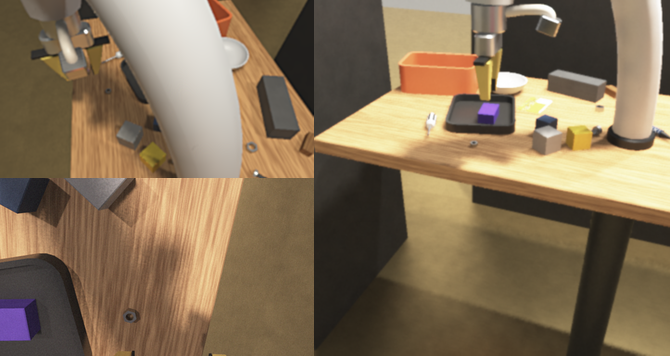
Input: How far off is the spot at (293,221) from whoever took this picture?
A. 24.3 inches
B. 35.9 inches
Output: B.
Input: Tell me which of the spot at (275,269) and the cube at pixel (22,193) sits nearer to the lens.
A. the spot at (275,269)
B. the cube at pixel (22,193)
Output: B.
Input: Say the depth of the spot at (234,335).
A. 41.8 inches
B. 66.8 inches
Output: A.
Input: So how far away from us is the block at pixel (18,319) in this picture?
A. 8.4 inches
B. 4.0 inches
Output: A.
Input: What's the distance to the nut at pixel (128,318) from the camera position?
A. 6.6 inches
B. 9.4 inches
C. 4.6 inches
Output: B.
